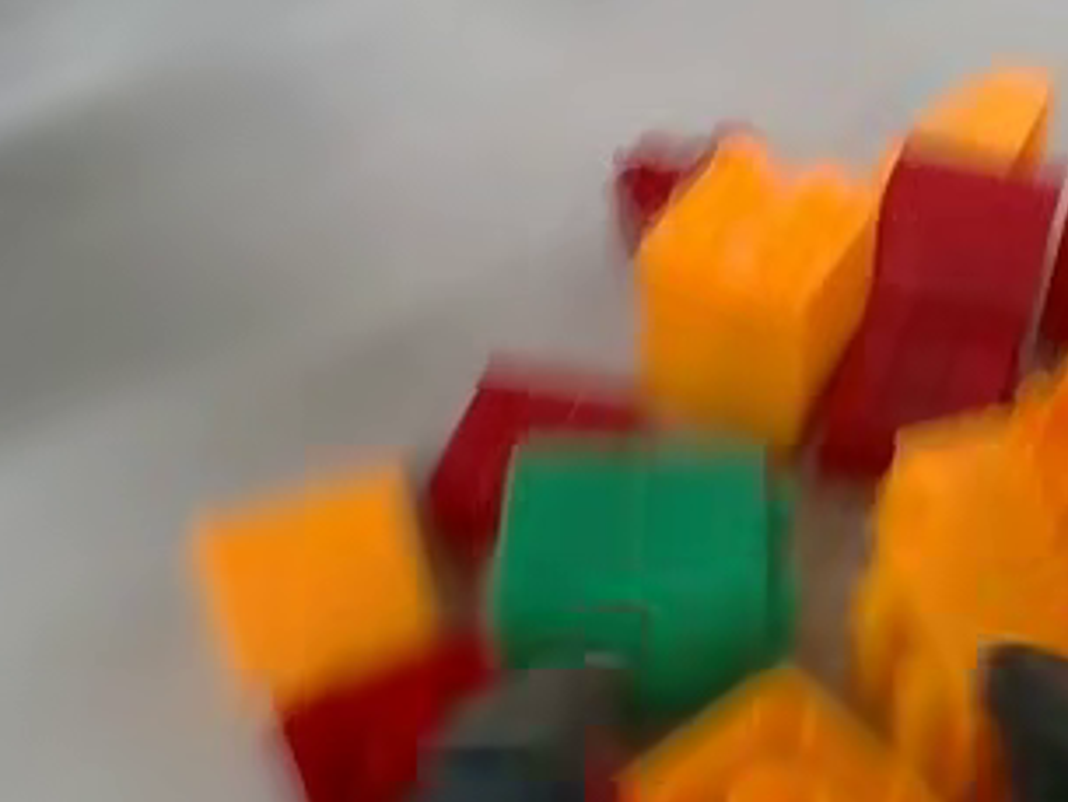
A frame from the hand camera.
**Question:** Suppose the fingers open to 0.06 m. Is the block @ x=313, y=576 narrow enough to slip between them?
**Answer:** yep

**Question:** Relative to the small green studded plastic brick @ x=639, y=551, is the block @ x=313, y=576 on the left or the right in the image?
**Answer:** left

